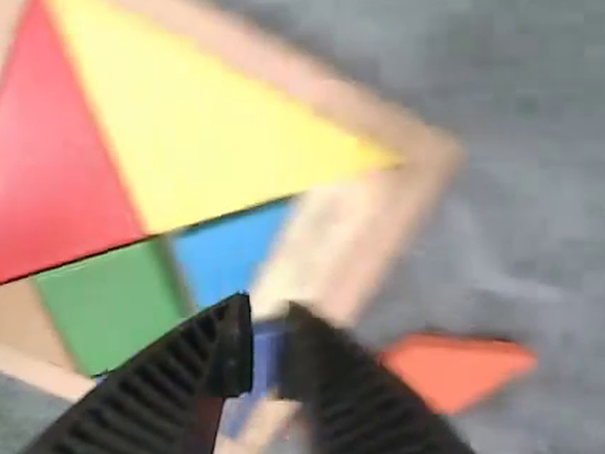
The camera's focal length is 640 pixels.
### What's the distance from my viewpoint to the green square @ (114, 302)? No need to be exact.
Approximately 7 inches.

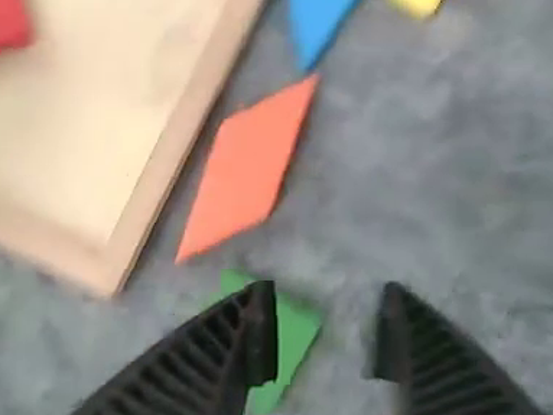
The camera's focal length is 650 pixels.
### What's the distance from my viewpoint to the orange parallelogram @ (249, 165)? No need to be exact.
Approximately 9 inches.

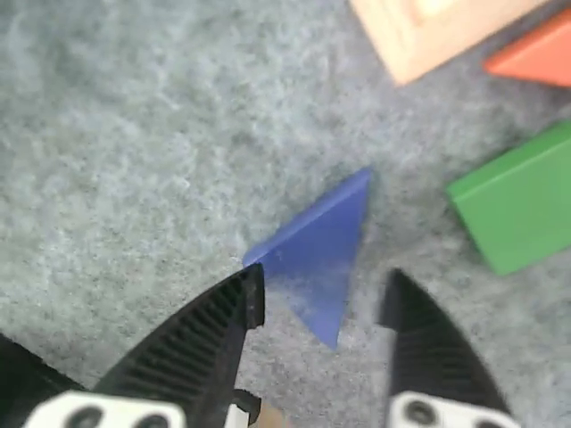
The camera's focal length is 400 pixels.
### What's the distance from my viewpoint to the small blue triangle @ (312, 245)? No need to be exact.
Approximately 5 inches.

